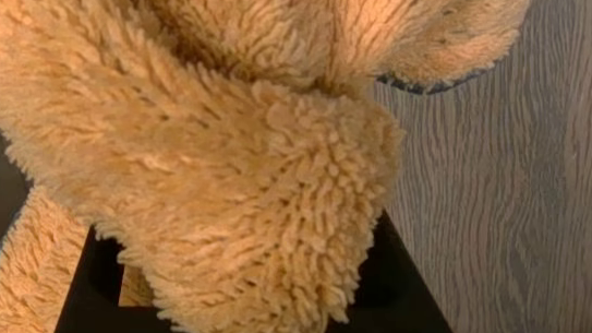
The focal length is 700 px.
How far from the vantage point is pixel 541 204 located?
1.756 ft

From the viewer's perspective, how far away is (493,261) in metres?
0.557

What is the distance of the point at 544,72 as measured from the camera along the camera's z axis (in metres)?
0.478

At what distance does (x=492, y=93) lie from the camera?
0.481 m

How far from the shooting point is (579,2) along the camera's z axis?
0.456m

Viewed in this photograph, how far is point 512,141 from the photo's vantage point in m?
0.503

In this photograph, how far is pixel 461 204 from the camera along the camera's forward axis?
0.526 meters
